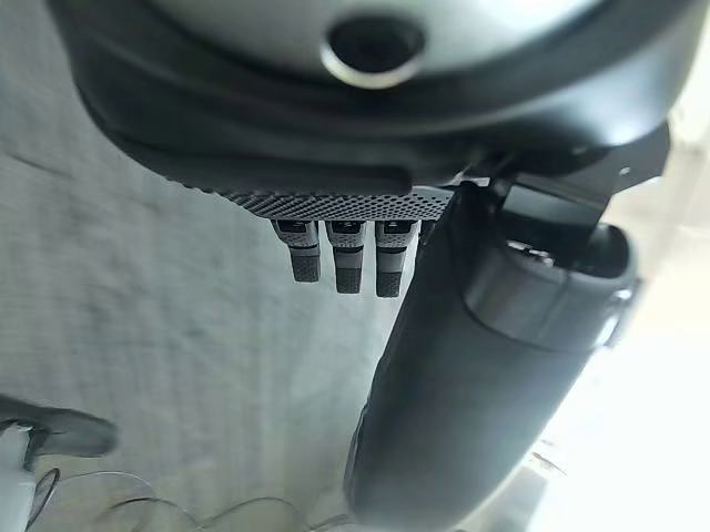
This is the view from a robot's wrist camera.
Input: What's the camera's distance to the point at (614, 249)?
Output: 0.062 m or so.
Input: The point at (180, 514) — depth?
Output: I'd estimate 0.786 m.
Input: Depth estimate for the point at (443, 155), please.
Output: I'd say 0.064 m.
Input: Tell me the distance from the camera to the point at (482, 201).
Output: I'd say 0.065 m.
Input: how far away is the point at (211, 134) from the camera in this shot
Output: I'd estimate 0.062 m.
Input: Between the point at (443, 155) and the point at (24, 24), how far is it?
Output: Estimated: 0.612 m.
